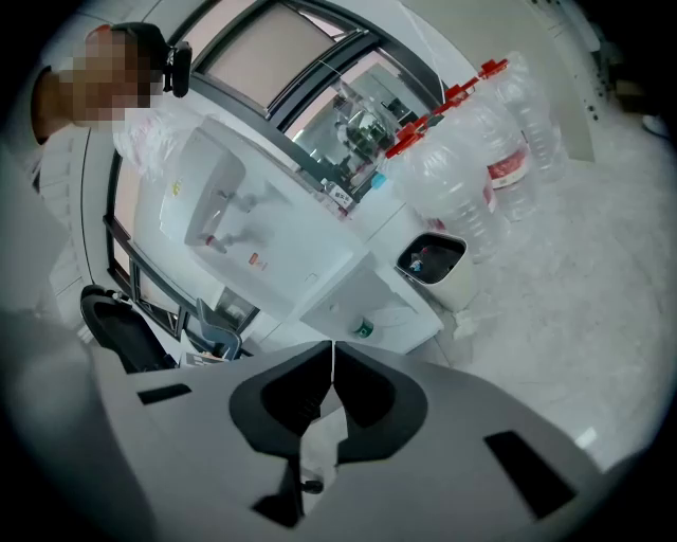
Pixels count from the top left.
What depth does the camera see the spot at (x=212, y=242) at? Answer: 28.3 centimetres
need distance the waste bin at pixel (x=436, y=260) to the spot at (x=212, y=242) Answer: 64.4 centimetres
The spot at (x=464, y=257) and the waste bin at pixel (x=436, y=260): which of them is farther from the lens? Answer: the waste bin at pixel (x=436, y=260)
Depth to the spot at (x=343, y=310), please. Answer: 50.4 centimetres
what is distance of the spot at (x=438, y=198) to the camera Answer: 39.0 centimetres
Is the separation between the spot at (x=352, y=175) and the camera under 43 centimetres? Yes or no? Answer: no
